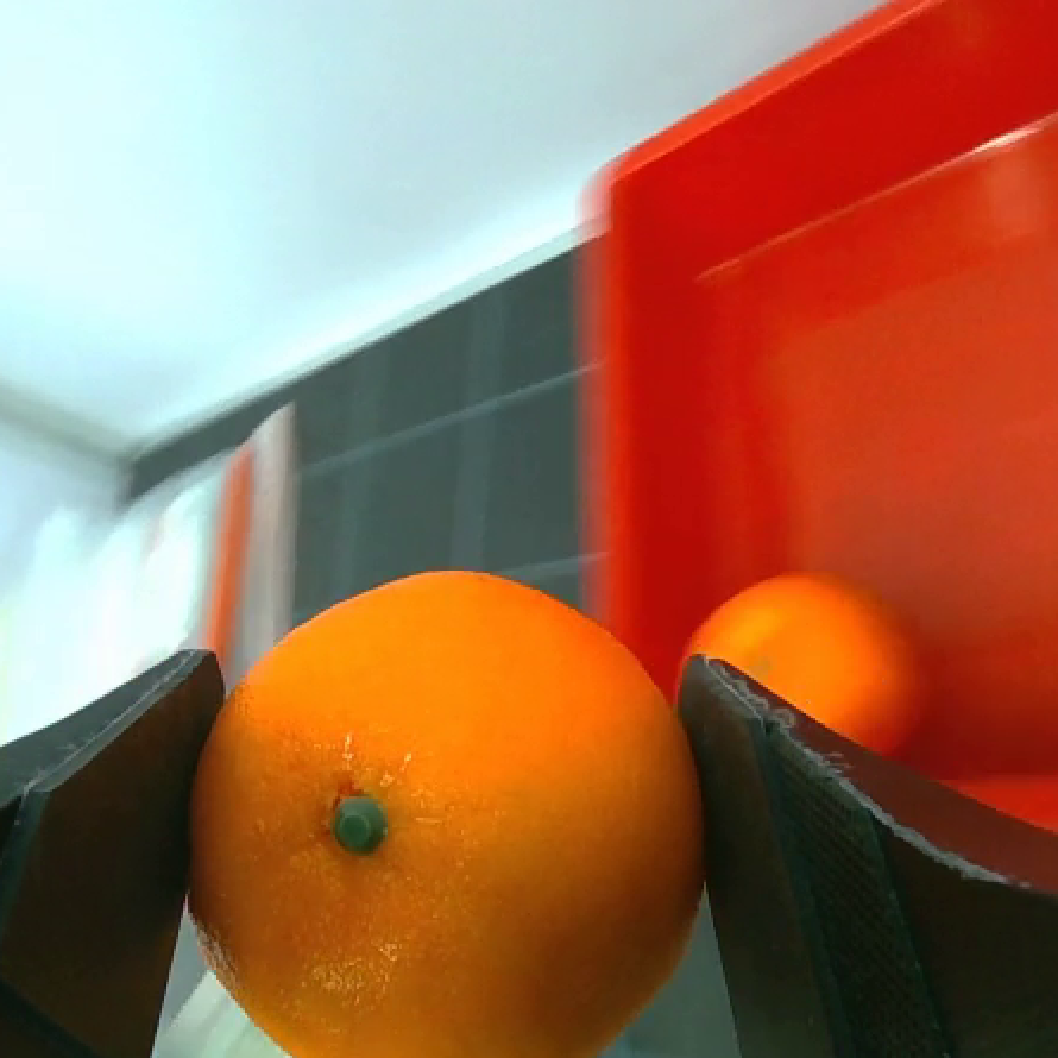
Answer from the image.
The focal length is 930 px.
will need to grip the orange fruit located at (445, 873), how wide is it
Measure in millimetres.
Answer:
~63 millimetres.
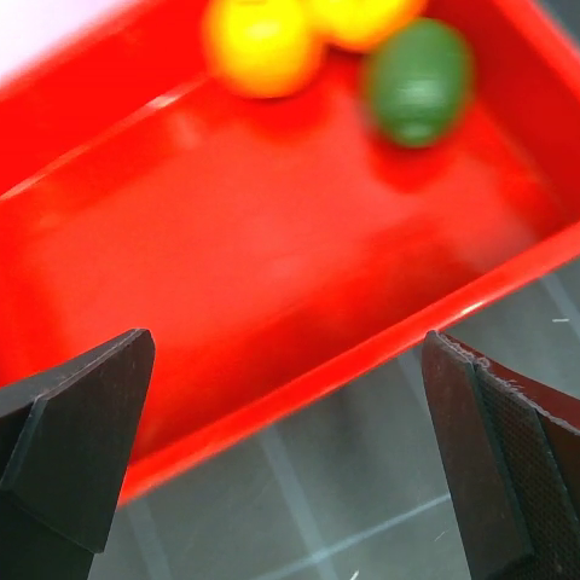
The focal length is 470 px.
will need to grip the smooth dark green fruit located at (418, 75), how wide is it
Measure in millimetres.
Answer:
~77 millimetres.
